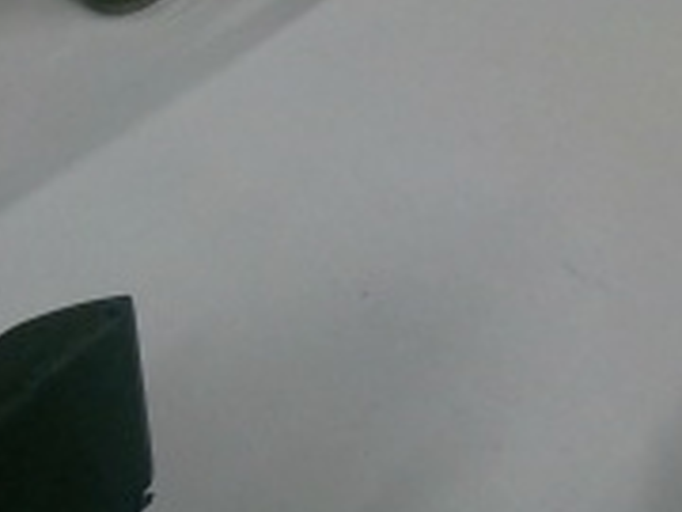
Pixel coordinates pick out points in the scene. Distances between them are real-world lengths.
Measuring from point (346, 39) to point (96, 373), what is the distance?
0.150m

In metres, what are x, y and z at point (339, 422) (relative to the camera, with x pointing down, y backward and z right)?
(0.029, -0.142, 0.000)

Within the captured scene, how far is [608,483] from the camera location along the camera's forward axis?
133 mm

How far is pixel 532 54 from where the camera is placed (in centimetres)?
20.6

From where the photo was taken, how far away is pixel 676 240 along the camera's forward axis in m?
0.167

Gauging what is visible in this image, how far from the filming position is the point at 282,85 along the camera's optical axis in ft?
0.649

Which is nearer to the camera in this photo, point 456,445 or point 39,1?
point 456,445

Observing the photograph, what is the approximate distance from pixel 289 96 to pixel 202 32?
0.032 metres

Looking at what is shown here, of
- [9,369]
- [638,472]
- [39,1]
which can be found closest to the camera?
[9,369]

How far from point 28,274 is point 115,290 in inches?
0.66

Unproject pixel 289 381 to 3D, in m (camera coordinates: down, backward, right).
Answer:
(0.022, -0.148, -0.008)

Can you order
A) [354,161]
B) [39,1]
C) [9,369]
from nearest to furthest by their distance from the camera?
[9,369]
[354,161]
[39,1]

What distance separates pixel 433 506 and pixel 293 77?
0.110 metres

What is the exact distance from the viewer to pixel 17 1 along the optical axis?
0.714 ft

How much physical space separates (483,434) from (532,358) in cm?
1.9

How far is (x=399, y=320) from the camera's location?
156 mm

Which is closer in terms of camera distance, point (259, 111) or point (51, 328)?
point (51, 328)

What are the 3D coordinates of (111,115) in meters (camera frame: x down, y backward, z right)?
(-0.031, -0.191, -0.049)

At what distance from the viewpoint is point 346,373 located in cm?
14.9

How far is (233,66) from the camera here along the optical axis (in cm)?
20.2

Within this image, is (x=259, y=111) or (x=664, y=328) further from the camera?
(x=259, y=111)

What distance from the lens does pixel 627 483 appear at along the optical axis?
0.133 metres

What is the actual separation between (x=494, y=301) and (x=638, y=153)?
0.057m
